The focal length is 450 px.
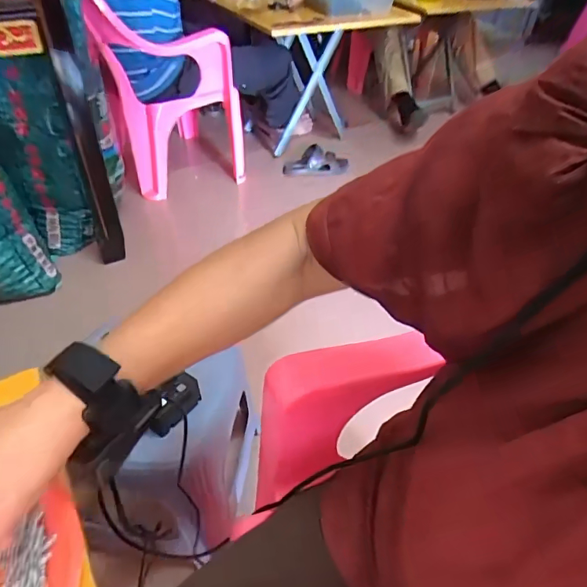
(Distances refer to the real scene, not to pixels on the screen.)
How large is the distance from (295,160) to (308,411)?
4.783ft

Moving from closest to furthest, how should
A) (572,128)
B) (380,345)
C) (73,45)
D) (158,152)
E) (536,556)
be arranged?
(572,128)
(536,556)
(380,345)
(73,45)
(158,152)

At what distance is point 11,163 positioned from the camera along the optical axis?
1.186 m

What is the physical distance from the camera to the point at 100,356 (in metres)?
0.275

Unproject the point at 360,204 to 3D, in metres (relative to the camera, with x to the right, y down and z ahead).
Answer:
(0.045, -0.060, 0.307)

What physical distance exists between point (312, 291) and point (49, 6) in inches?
37.93

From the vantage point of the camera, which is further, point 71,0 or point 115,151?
point 115,151

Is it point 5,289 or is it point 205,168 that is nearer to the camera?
point 5,289

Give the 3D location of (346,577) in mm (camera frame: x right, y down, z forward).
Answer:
(46, 247, 394)

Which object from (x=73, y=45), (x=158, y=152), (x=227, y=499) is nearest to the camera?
(x=227, y=499)

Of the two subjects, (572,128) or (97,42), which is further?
(97,42)

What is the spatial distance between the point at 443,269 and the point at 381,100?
251.9 cm

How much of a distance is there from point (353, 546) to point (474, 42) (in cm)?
249.6

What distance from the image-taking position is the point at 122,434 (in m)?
0.316

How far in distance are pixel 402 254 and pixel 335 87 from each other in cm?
233.4

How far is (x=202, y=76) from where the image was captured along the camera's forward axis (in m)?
1.382

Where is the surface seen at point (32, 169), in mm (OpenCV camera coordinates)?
(-692, -330, 1204)

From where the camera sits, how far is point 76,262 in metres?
1.266

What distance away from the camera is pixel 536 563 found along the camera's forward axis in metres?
0.250

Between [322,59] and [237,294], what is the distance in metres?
1.612

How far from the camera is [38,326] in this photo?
1298 millimetres

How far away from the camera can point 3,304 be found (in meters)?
1.170

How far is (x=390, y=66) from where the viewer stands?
6.726 feet
